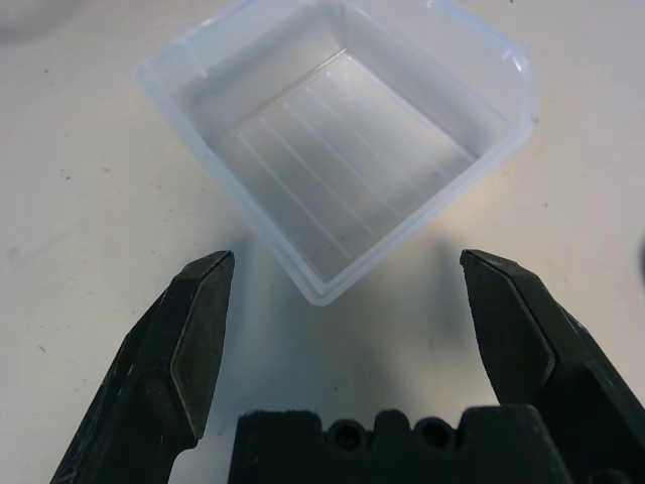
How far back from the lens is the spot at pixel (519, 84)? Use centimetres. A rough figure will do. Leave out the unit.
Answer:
17
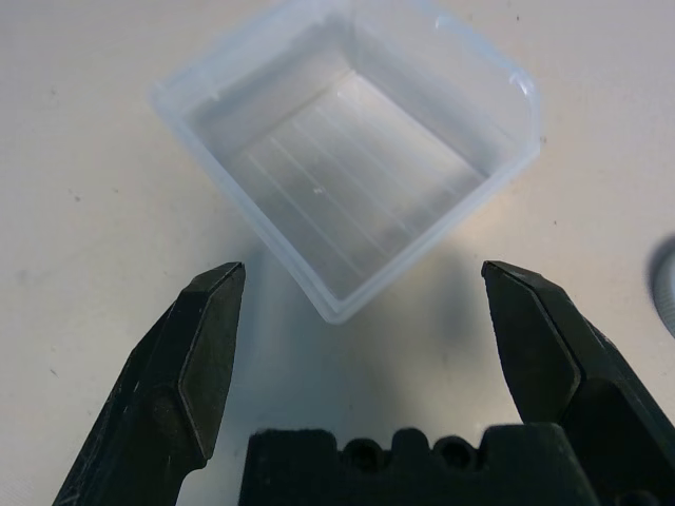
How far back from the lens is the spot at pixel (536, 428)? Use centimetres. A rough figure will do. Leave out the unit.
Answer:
6
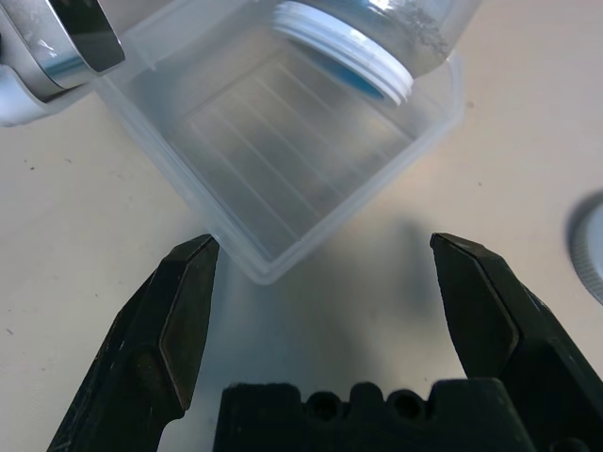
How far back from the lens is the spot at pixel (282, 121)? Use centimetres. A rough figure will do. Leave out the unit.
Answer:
18
